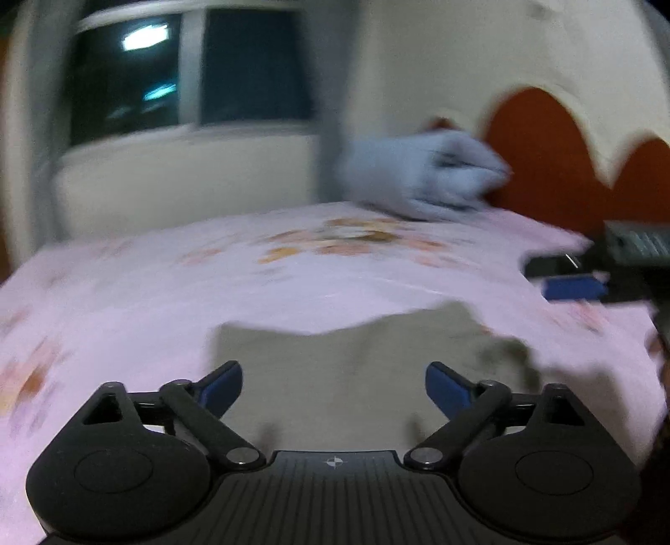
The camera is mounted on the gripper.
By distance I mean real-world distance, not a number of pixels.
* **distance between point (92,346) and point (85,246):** 0.885 meters.
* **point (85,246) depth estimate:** 0.944 meters.
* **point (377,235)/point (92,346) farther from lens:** Point (377,235).
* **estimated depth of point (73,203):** 1.203 meters.
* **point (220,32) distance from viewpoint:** 1.278 meters.
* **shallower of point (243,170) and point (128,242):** Point (128,242).
